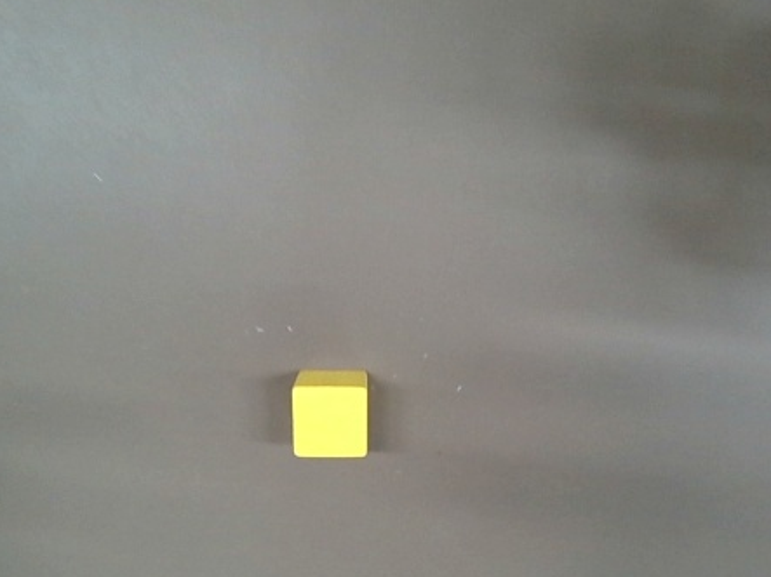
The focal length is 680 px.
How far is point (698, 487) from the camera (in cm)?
52.2
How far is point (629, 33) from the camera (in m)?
0.44
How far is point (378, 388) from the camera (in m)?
0.50
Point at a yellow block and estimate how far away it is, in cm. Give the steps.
Location: (331, 397)
Edge pixels: (293, 413), (366, 413)
Size in pixels = 366 - 293 = 73 px
Real size: about 4.8 cm
Depth = focal length * real size / size in pixels = 680 * 4.8 / 73 = 44.7 cm
